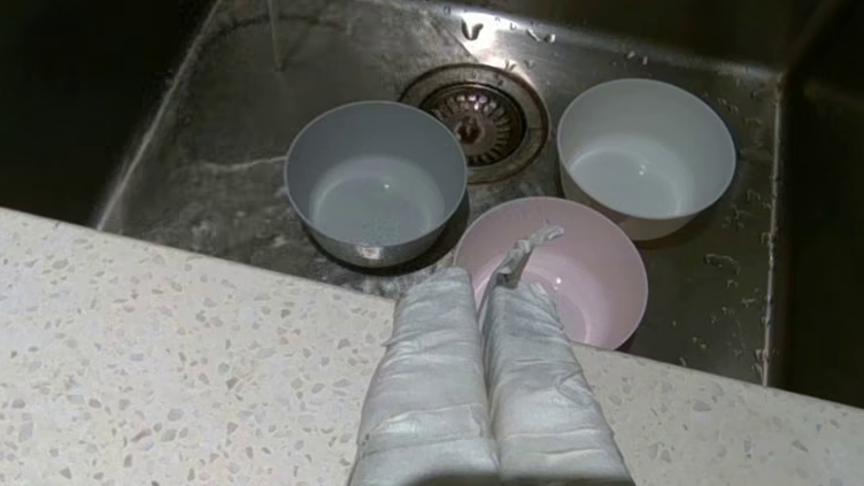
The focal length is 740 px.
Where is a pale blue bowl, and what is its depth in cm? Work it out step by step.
Location: (376, 182)
Opposite edges: (303, 128), (441, 230)
Size in the image = sqrt((441 - 303)^2 + (230 - 128)^2) = 172 px
True size: about 11.6 cm
Depth = focal length * true size / size in the image = 740 * 11.6 / 172 = 49.9 cm
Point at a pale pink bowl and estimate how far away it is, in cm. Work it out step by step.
Location: (572, 267)
Opposite edges: (468, 230), (647, 299)
Size in the image = sqrt((647 - 468)^2 + (299 - 230)^2) = 192 px
True size: about 12.1 cm
Depth = focal length * true size / size in the image = 740 * 12.1 / 192 = 46.6 cm
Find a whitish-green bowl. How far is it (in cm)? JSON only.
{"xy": [646, 157], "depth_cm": 53.7}
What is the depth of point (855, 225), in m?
0.424
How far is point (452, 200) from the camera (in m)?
0.510
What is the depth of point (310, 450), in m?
0.220
